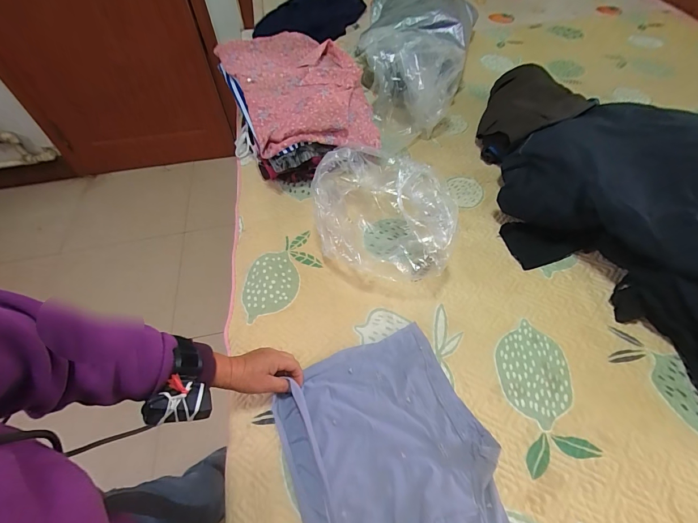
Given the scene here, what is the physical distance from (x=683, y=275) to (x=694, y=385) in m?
0.180

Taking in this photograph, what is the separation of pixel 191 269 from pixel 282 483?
5.242ft

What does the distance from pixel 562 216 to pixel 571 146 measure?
166 mm

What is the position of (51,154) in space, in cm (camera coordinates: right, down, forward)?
(-169.8, -60.9, 196.2)

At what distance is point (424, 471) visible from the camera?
1.601 feet

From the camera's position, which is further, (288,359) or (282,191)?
(282,191)

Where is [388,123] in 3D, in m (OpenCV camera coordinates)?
(0.117, -0.413, 1.025)

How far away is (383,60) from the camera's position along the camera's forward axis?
3.116ft

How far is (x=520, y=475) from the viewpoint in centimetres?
48.9

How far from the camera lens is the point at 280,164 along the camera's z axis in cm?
78.7

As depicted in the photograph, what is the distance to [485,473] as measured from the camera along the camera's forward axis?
0.476 meters

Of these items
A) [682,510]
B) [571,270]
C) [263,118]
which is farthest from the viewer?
[263,118]

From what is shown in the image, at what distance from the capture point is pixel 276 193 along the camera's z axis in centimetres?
85.2

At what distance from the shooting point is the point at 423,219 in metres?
0.625

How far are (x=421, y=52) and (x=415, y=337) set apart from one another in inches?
29.09

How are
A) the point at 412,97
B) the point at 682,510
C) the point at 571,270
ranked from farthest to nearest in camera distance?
the point at 412,97, the point at 571,270, the point at 682,510

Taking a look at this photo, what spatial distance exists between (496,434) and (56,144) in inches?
99.89

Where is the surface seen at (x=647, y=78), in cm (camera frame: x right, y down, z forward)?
(104.7, -64.3, 120.7)

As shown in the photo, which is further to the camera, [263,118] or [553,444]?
[263,118]

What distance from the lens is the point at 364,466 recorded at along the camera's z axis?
1.626ft

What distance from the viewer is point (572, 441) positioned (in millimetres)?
511

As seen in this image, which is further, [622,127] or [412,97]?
[412,97]

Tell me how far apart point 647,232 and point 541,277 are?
18.2 centimetres
